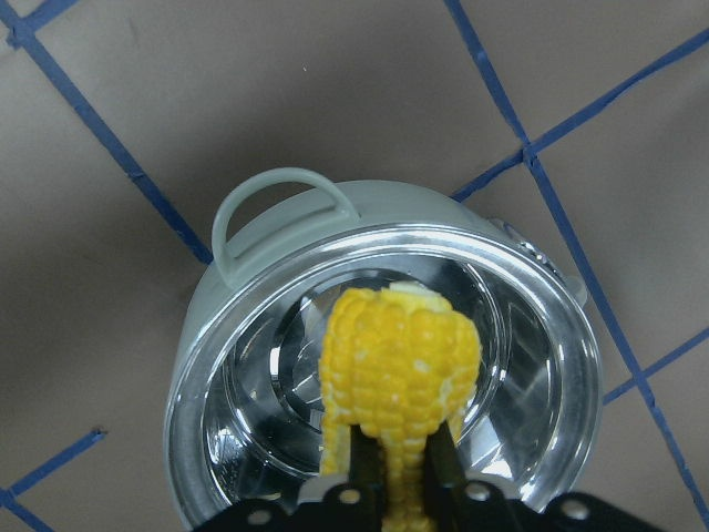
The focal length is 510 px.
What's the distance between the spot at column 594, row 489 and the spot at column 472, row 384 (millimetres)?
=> I get 433 millimeters.
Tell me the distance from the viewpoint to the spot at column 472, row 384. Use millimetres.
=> Close to 151 millimeters.
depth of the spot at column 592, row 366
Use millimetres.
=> 288 millimeters or so.
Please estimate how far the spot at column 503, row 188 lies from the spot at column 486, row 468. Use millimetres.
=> Just about 200 millimeters.
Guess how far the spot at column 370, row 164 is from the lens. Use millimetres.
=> Looks like 365 millimeters.
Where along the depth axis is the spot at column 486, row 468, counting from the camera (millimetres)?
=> I'd say 347 millimeters.
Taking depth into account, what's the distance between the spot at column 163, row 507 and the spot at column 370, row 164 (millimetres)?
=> Straight line: 321 millimeters.
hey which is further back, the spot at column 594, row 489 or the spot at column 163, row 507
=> The spot at column 594, row 489 is further.
